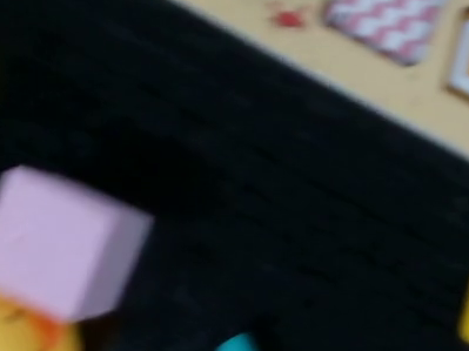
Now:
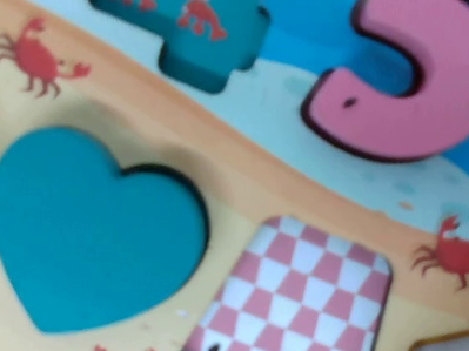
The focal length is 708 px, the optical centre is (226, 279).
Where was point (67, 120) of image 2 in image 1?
out of view
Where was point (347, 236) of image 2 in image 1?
out of view
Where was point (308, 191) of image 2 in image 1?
out of view
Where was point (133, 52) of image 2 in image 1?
out of view
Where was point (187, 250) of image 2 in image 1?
out of view
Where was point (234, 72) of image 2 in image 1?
out of view
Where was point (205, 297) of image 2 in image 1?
out of view
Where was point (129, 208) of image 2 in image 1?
out of view
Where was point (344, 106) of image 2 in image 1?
out of view
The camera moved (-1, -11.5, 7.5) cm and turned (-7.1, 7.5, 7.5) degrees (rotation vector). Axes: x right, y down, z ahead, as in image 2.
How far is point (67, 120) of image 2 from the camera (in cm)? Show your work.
Match in image 1: out of view, so can't triangulate
Depth by eye ≈ 9.7 cm
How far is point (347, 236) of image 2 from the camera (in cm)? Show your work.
Match in image 1: out of view, so can't triangulate
Depth by eye ≈ 9.8 cm
